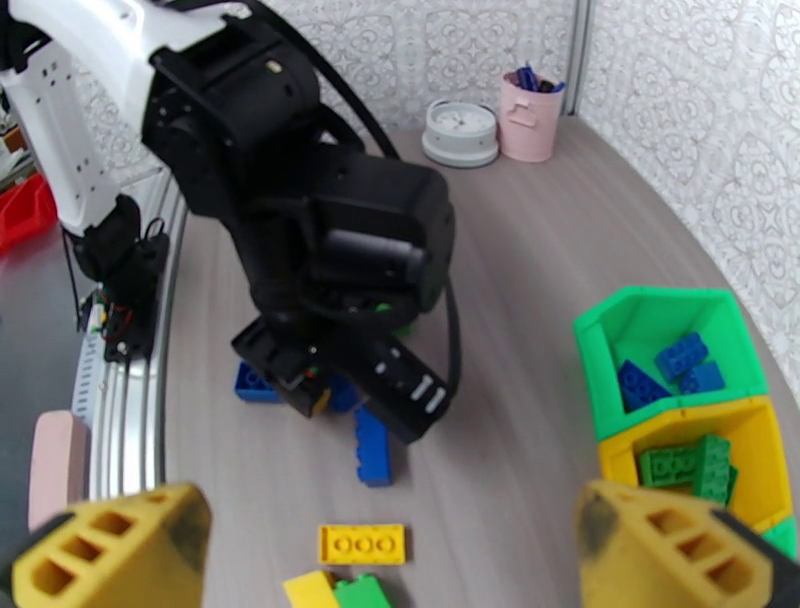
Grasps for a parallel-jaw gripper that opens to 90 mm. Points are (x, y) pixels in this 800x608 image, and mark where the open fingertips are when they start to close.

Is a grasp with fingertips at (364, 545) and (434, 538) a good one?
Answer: No

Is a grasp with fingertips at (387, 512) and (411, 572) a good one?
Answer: Yes

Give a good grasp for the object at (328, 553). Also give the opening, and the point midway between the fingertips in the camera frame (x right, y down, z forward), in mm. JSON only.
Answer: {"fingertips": [[362, 512], [364, 577]], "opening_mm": 54, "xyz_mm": [-25, 181, 282]}

